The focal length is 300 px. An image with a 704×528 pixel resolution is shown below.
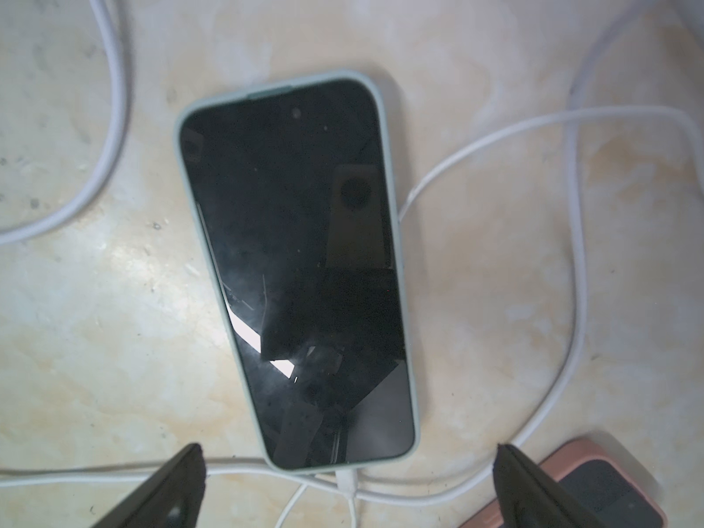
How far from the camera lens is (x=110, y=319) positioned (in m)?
0.130

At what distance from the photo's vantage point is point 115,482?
15.1 cm

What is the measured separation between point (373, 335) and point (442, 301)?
34mm

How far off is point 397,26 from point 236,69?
0.059m

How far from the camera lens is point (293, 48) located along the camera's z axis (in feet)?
0.354

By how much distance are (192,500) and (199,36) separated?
0.139 metres

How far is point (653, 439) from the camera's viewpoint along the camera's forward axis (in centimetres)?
15.0

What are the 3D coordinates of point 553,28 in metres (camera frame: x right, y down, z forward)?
(0.070, -0.077, 0.107)

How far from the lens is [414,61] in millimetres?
109

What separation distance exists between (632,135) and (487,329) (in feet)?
0.292

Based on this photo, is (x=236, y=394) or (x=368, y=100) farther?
(x=236, y=394)

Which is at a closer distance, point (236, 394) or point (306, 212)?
point (306, 212)

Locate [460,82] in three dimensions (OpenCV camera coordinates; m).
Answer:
(0.040, -0.061, 0.111)

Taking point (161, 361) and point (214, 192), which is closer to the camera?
point (214, 192)

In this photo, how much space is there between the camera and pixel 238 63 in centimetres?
10.8

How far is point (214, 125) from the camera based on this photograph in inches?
4.22

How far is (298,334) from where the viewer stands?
12.6 centimetres
